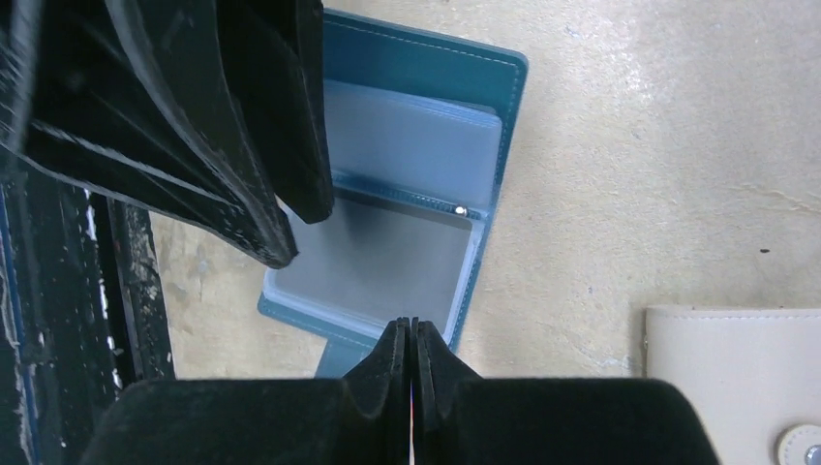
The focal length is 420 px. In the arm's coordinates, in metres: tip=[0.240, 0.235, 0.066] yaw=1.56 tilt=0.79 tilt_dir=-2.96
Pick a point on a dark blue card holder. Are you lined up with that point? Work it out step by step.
Dark blue card holder: at (423, 87)
Going straight down, the gripper lands at: (434, 316)
Offset right in the image ≈ 0.005 m, ignoring height (the point only appears left of the landing spot because of the viewpoint)
Offset up in the image ≈ 0.088 m
Image right, in the arm's axes = (cos(yaw), sin(yaw)) = (cos(1.56), sin(1.56)) = (0.011, 1.000)
Image up, in the arm's axes = (-sin(yaw), cos(yaw)) = (-1.000, 0.011)
Move = offset right · image right + offset up · image up = 0.005 · (0.011, 1.000) + 0.088 · (-1.000, 0.011) = (-0.088, 0.006) m
Target = tip + move = (0.240, 0.235) + (-0.088, 0.006) = (0.152, 0.241) m
Length of the move = √((-0.088)² + 0.006²) = 0.088 m
Lined up (within 0.02 m)? 0.088 ≥ 0.02, so no
